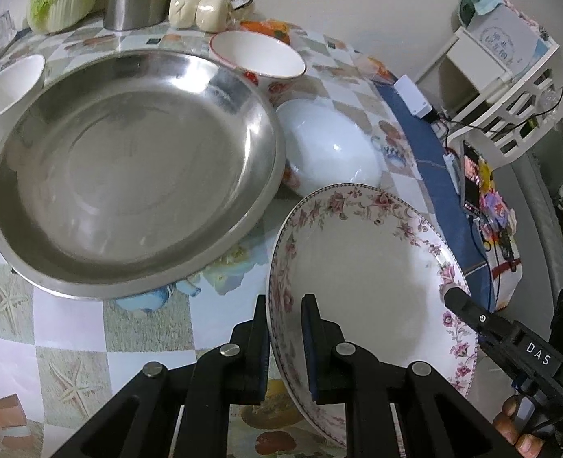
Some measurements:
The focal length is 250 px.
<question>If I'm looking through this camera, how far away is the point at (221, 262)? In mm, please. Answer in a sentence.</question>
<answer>The point at (221, 262) lies at roughly 183 mm from the camera.</answer>
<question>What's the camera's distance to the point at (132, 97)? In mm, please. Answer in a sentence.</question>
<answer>Looking through the camera, the point at (132, 97) is about 181 mm away.</answer>
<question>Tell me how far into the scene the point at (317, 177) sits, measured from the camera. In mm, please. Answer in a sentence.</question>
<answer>In this image, the depth of the point at (317, 177) is roughly 247 mm.</answer>
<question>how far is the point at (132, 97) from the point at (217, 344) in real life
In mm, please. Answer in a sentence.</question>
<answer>The distance from the point at (217, 344) to the point at (132, 97) is 227 mm.</answer>
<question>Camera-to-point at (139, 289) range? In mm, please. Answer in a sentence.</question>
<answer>The distance from the camera to the point at (139, 289) comes out to 100 mm.</answer>
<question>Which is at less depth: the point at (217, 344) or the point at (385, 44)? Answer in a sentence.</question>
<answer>Between the point at (217, 344) and the point at (385, 44), the one that comes first in depth is the point at (217, 344).</answer>
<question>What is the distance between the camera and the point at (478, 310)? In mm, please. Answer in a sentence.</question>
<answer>The camera is separated from the point at (478, 310) by 137 mm.</answer>
